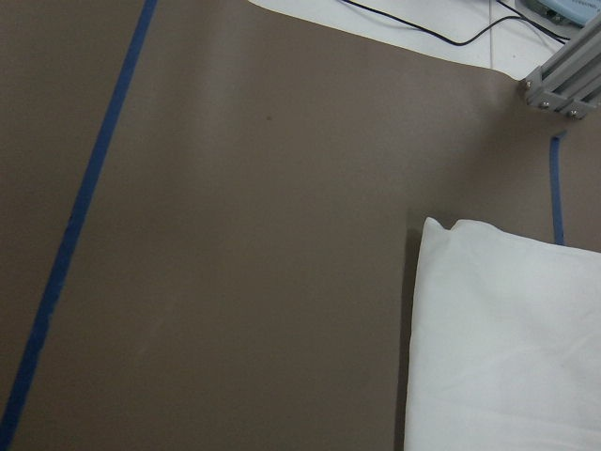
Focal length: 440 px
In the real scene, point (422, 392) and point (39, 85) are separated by 37.0 centimeters, point to point.
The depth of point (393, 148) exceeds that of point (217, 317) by 8.0 centimeters.
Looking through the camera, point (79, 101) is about 33.7 centimeters away.
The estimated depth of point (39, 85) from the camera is 33.4 centimeters.
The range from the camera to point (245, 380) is 29.8 centimeters.
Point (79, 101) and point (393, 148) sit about 26.0 centimeters from each other.
